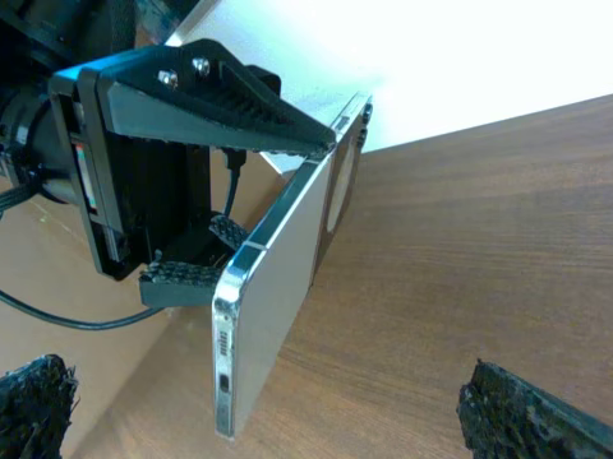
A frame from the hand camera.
closest between the surface at (114, 78) and the surface at (579, 343): the surface at (114, 78)
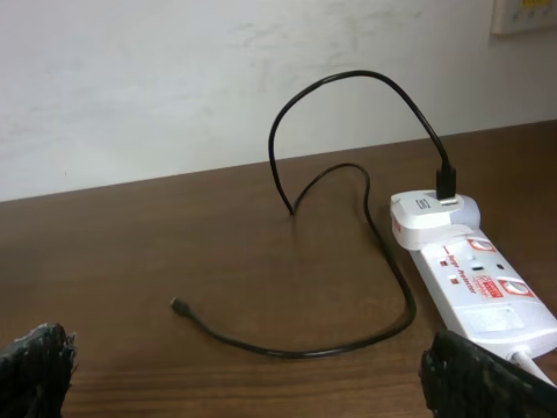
closest between the surface at (4, 374) and the surface at (145, 67): the surface at (4, 374)
